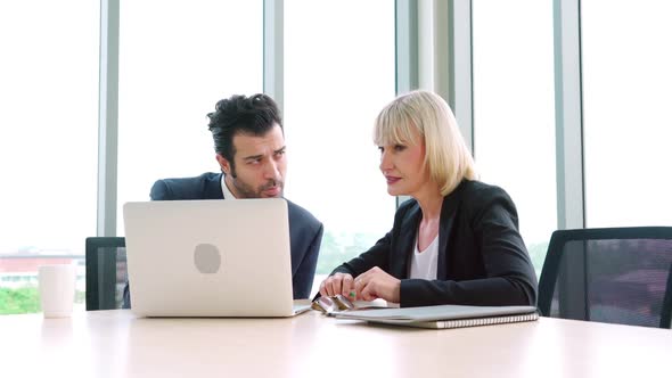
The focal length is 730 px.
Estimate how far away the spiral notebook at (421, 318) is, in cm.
141.6
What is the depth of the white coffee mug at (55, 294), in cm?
174.9
